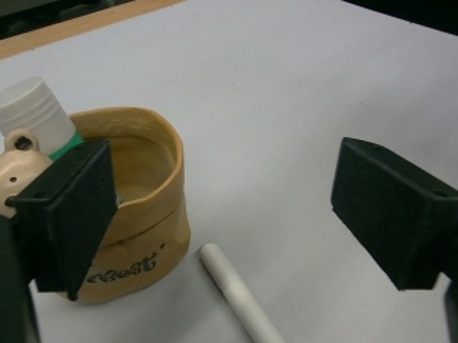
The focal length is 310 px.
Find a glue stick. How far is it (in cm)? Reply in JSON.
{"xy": [32, 110], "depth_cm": 11.8}
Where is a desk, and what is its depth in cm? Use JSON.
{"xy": [299, 86], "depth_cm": 30.6}
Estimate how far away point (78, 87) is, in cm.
30.7
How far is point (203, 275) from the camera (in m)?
0.181
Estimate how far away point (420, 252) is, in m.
0.074
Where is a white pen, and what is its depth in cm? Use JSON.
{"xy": [236, 293], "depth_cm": 16.2}
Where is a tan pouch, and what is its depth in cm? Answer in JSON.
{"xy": [146, 215], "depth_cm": 12.6}
